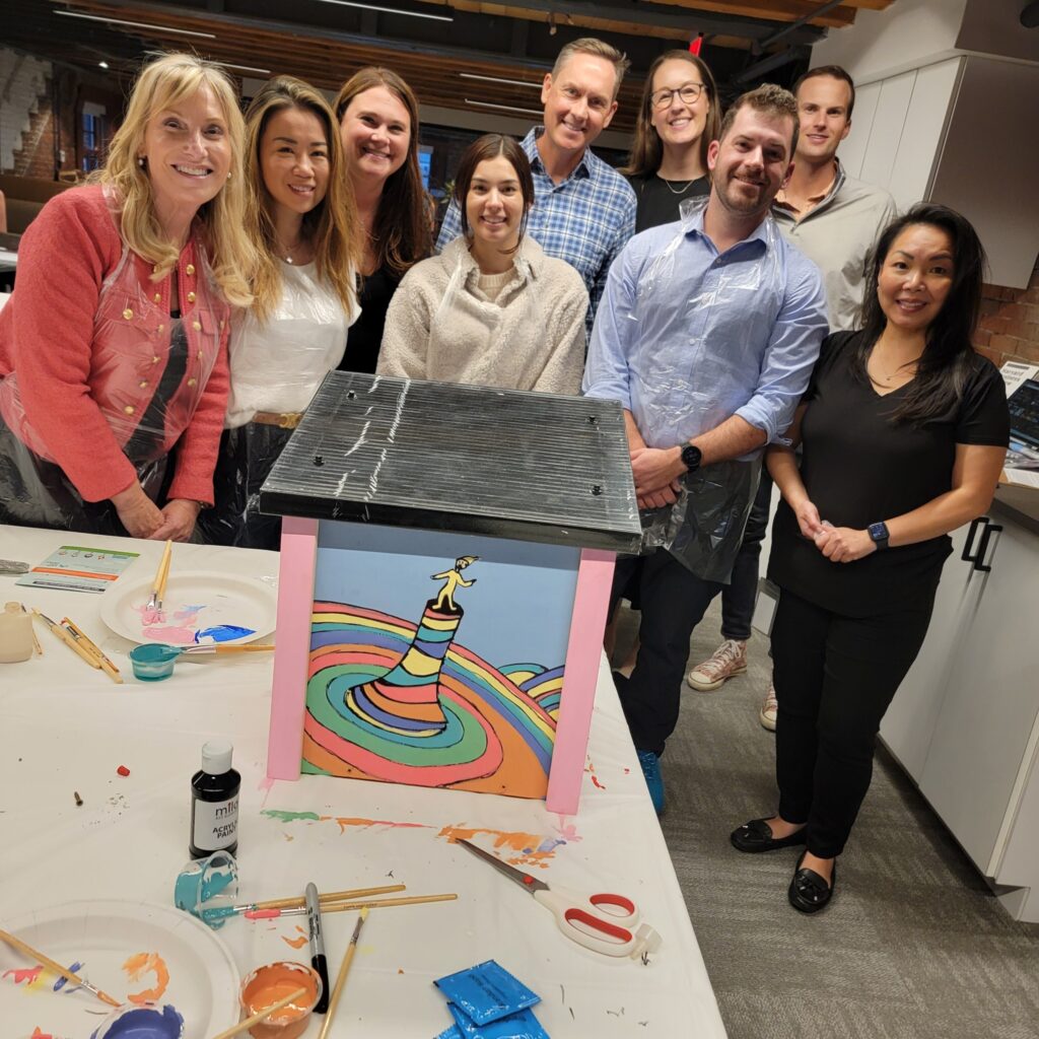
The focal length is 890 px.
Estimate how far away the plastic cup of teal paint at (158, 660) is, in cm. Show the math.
Edges: (129, 655), (180, 655)
True size across the line of sight ~ 6.9 cm
Size in pixels = 180 - 129 = 51 px
Depth = focal length * true size / size in pixels = 890 * 6.9 / 51 = 120.4 cm
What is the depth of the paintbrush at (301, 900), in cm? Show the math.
Edges: (199, 914), (405, 885)
True size across the line of sight ~ 19.8 cm
Size in pixels = sqrt((405 - 199)**2 + (914 - 885)**2) = 208 px
Depth = focal length * true size / size in pixels = 890 * 19.8 / 208 = 84.7 cm
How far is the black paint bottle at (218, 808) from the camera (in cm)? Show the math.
Edges: (214, 741), (212, 856)
True size across the line of sight ~ 11.2 cm
Size in pixels = sqrt((214 - 212)**2 + (856 - 741)**2) = 115 px
Depth = focal length * true size / size in pixels = 890 * 11.2 / 115 = 86.7 cm
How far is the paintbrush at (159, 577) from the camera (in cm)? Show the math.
Edges: (171, 541), (152, 612)
True size across the line of sight ~ 11.3 cm
Size in pixels = sqrt((171 - 152)**2 + (612 - 541)**2) = 73 px
Depth = focal length * true size / size in pixels = 890 * 11.3 / 73 = 137.8 cm
